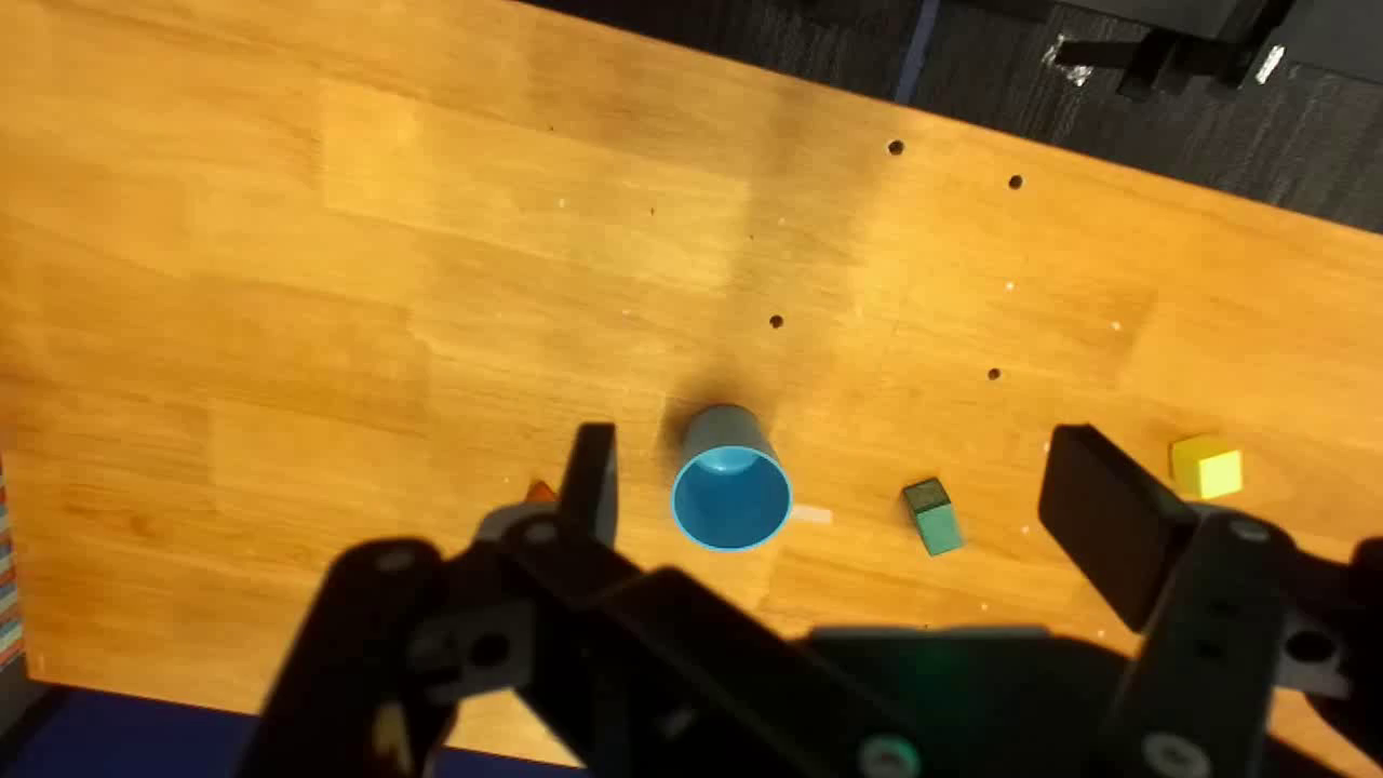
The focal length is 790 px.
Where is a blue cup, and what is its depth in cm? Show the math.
Position in the image: (730, 499)
Endpoints: (691, 420), (755, 548)
Span in pixels = √((755 − 691)² + (548 − 420)²) = 143 px
Physical span ≈ 9.9 cm
Depth = focal length × physical span ÷ span in pixels = 790 × 9.9 ÷ 143 = 54.7 cm
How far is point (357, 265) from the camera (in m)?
0.53
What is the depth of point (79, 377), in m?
0.57
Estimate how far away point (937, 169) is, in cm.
50.9
